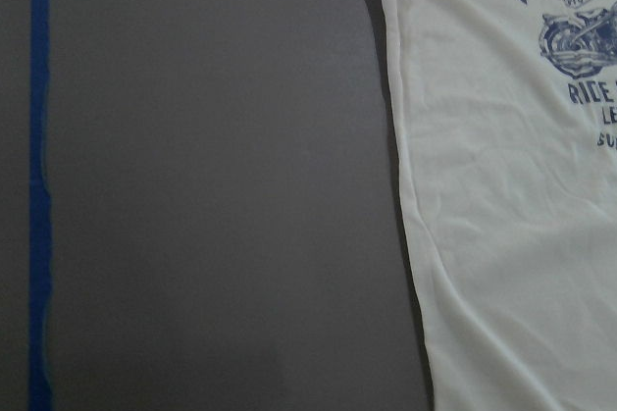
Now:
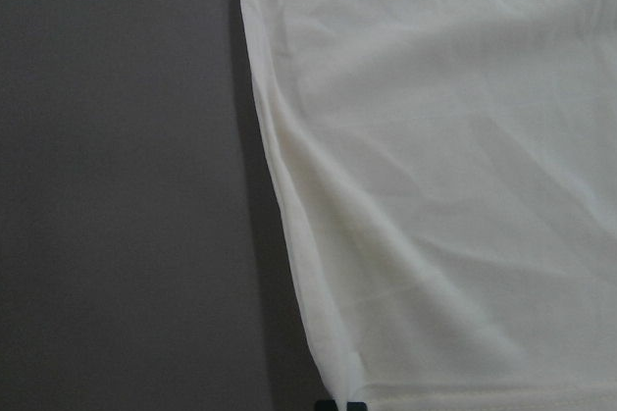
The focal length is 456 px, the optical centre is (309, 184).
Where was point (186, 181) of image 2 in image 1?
[384, 356]
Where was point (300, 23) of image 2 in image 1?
[455, 221]
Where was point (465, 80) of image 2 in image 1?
[578, 268]
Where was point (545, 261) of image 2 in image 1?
out of view
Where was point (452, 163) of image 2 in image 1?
[579, 336]
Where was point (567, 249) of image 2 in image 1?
out of view
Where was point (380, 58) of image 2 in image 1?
[516, 250]
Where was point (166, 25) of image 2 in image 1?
[357, 224]
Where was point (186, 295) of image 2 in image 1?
out of view
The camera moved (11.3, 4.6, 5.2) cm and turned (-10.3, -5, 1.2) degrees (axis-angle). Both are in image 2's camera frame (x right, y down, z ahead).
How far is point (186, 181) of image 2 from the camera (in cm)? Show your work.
In image 1: (384, 356)
Lens distortion: small
With the camera's turn undone = (384, 356) rotated by (10.3, 5, -1.2) degrees = (424, 268)
Parallax in x = 424 - 186 = 238 px
Pixels from centre = 424 - 309 = 115 px
Depth = (focal length * move right - pixels from centre * move ahead) / parallax = (456 * 11.3 - 115 * 5.2) / 238 = (5152.8 - 598) / 238 = 4554.8 / 238 = 19.1 cm
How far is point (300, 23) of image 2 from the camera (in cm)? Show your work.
In image 1: (455, 221)
Lens distortion: small
With the camera's turn undone = (455, 221) rotated by (10.3, 5, -1.2) degrees = (501, 135)
Parallax in x = 501 - 300 = 201 px
Pixels from centre = 501 - 309 = 192 px
Depth = (focal length * move right - pixels from centre * move ahead) / parallax = (456 * 11.3 - 192 * 5.2) / 201 = (5152.8 - 998.4) / 201 = 4154.4 / 201 = 20.7 cm
